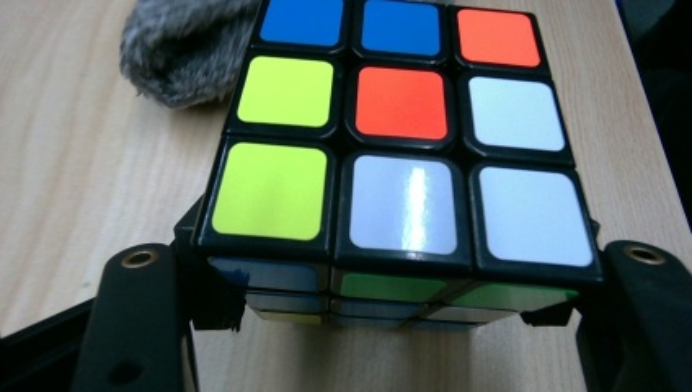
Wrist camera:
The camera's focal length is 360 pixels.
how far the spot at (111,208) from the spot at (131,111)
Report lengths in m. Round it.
0.04m
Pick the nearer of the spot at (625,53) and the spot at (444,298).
the spot at (444,298)
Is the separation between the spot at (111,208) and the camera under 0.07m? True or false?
false
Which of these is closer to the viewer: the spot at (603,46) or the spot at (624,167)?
the spot at (624,167)
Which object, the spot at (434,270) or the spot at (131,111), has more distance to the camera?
the spot at (131,111)
